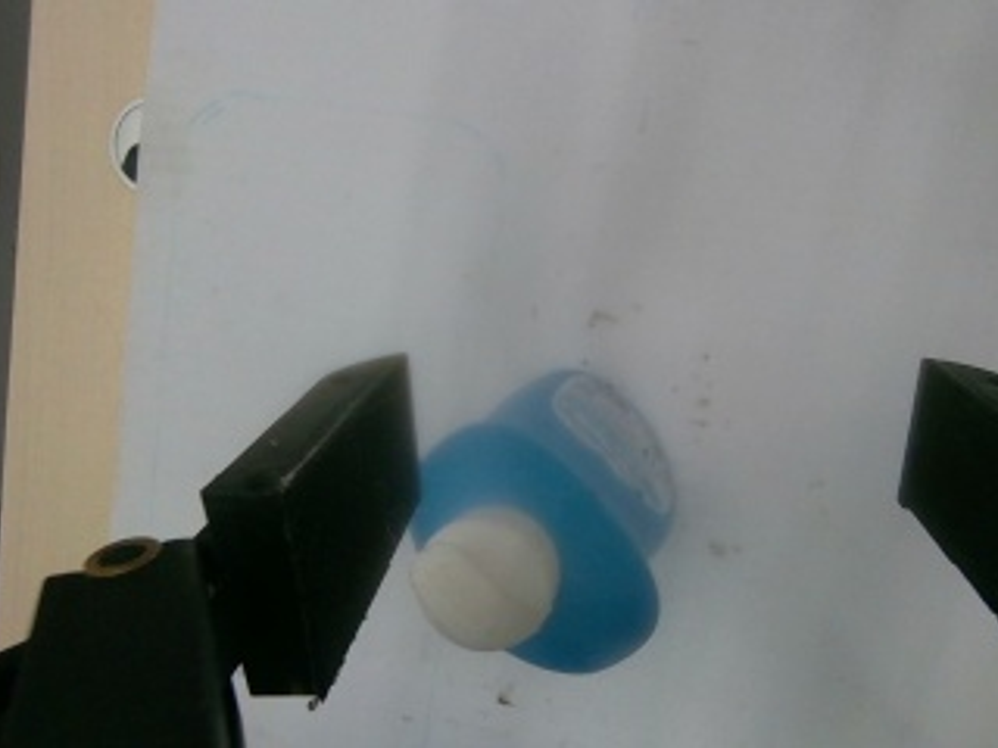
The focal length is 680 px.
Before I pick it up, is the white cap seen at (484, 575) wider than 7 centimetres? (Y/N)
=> N
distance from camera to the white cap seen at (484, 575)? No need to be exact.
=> Close to 15 centimetres.
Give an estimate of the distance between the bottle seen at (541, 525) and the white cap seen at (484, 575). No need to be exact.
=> roughly 2 centimetres
